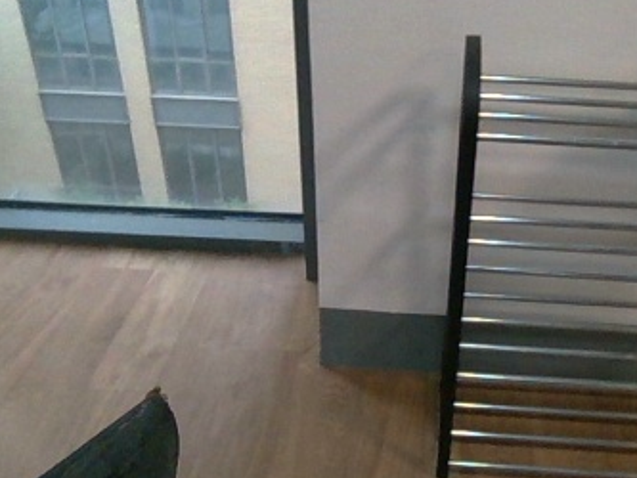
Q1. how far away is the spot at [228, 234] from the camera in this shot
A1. About 1.562 metres from the camera.

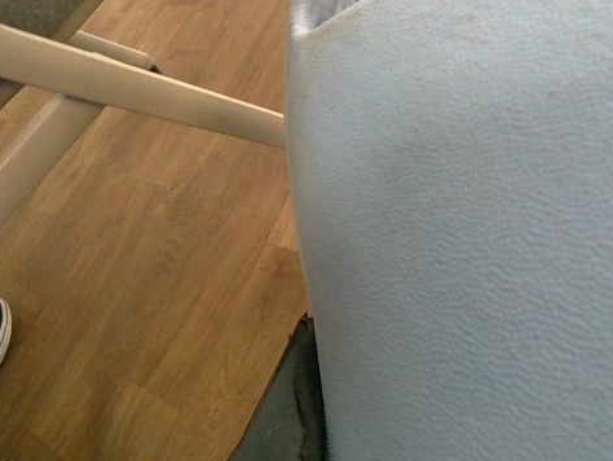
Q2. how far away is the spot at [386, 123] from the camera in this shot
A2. About 0.064 metres from the camera.

